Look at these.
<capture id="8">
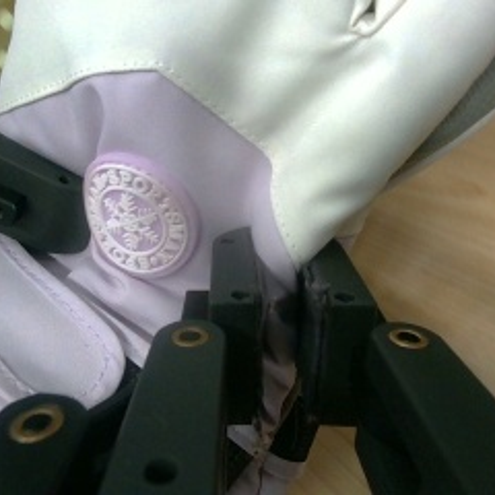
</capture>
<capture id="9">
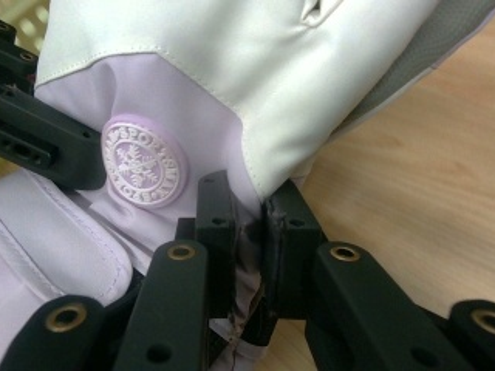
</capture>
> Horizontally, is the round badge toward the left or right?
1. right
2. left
2.
